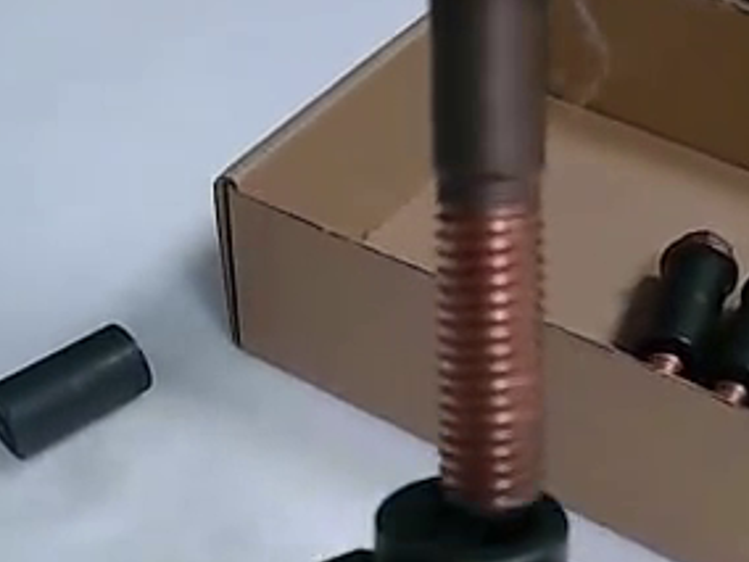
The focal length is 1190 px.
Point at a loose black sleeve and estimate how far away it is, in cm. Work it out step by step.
Location: (61, 391)
Edges: (48, 354), (85, 427)
Span in pixels = √((85 − 48)² + (427 − 354)²) = 82 px
Real span ≈ 1.8 cm
Depth = focal length × real span ÷ span in pixels = 1190 × 1.8 ÷ 82 = 26.1 cm
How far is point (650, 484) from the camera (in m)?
0.257
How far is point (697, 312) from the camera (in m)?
0.295
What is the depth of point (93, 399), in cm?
27.4
